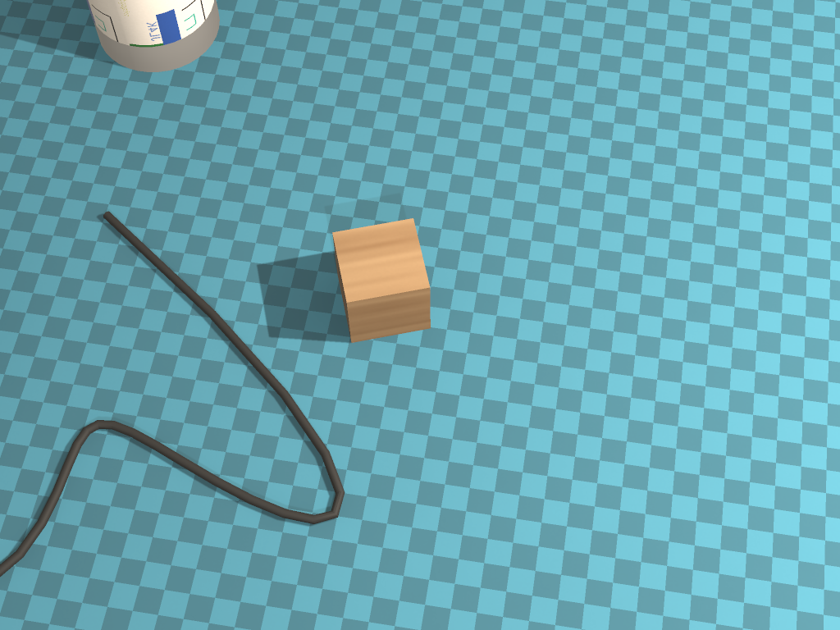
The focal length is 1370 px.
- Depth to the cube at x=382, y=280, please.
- 45.7cm
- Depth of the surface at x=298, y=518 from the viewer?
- 44.3cm
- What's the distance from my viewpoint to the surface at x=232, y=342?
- 47.6cm
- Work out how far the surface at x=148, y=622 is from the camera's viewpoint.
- 43.0cm
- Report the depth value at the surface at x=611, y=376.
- 47.0cm
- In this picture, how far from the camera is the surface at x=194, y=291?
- 48.6cm
